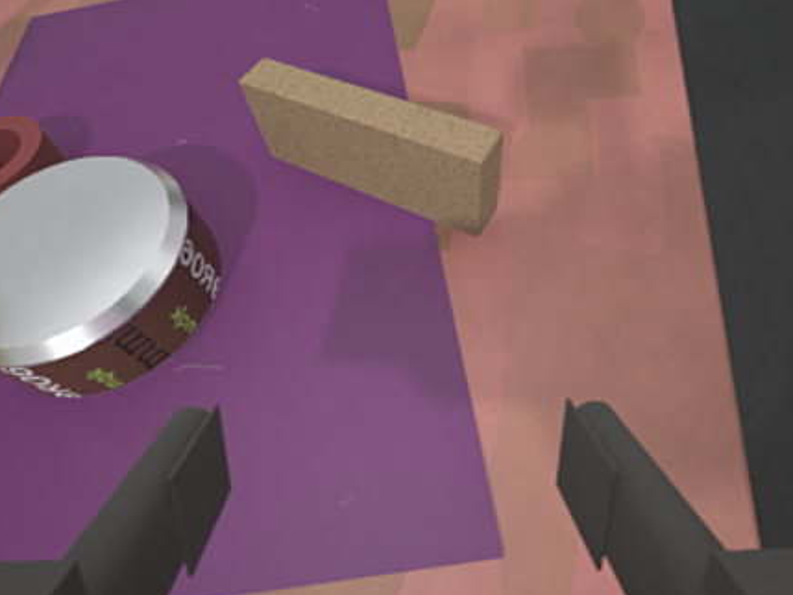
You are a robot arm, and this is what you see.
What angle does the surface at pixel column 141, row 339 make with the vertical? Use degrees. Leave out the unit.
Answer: 0
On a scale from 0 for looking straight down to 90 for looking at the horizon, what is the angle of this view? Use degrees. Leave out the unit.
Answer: 32
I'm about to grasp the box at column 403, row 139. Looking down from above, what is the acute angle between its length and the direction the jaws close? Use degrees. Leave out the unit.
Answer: 33
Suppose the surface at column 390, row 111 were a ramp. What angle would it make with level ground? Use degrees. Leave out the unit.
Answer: 0
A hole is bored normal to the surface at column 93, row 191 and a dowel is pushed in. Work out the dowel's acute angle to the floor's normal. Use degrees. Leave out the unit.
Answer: 0
